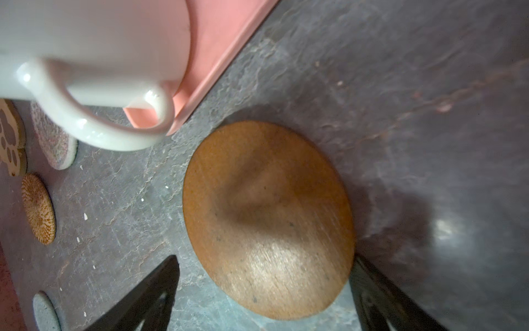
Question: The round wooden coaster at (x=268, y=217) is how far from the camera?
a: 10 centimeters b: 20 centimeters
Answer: a: 10 centimeters

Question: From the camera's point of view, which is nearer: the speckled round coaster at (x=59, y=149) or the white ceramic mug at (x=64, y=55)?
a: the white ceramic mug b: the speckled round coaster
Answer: a: the white ceramic mug

